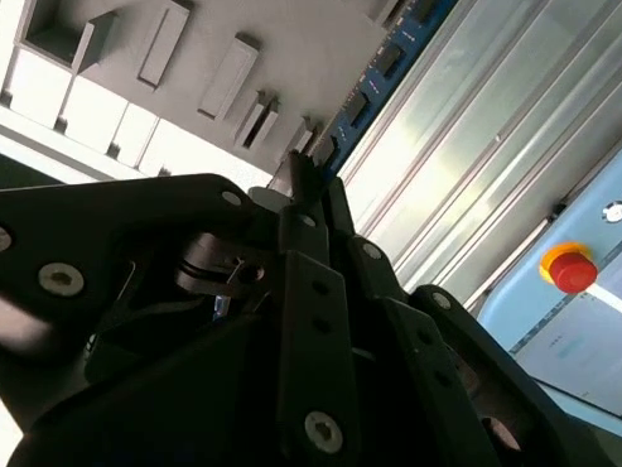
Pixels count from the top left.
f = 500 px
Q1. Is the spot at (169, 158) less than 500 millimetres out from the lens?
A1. Yes

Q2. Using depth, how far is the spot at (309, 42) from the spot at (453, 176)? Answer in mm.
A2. 146

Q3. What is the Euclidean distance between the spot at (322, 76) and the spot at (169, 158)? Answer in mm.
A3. 124

